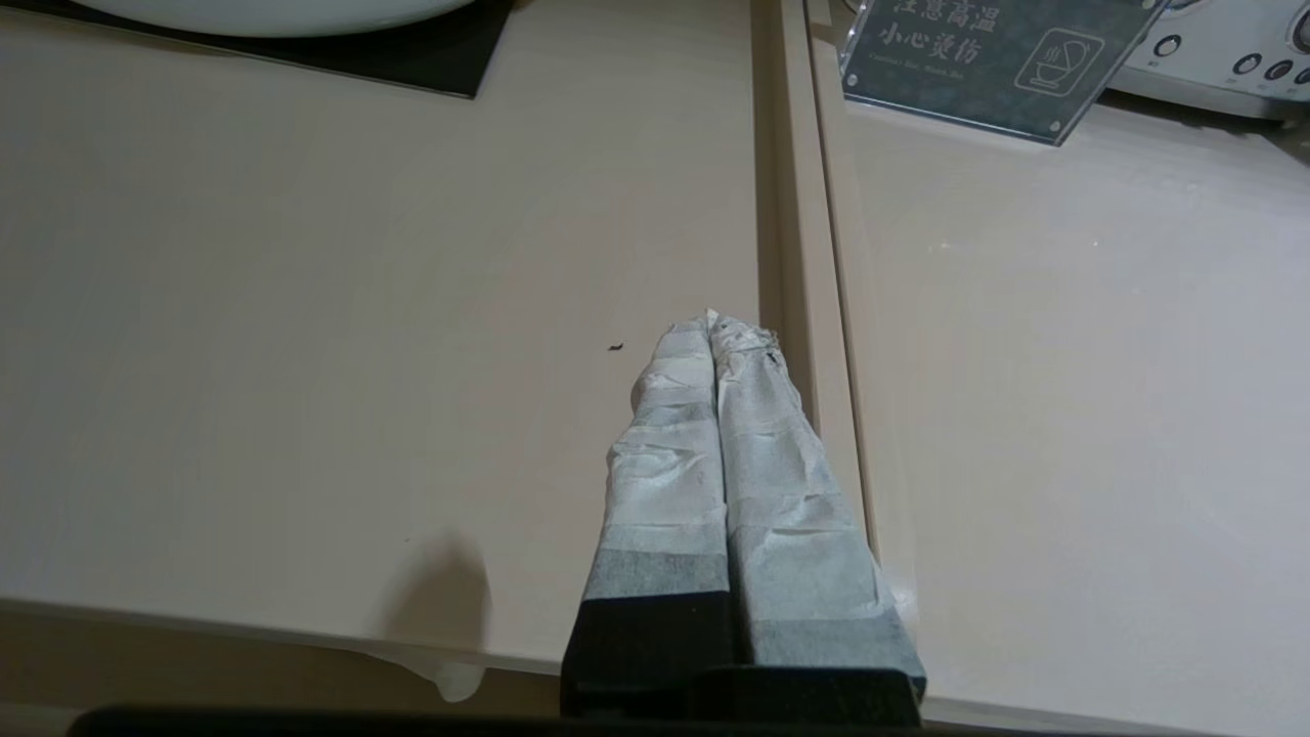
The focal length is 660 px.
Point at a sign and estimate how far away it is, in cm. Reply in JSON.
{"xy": [1003, 64], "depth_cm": 36.9}
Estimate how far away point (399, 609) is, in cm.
20.9
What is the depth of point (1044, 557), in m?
0.251
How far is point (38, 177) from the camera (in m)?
0.277
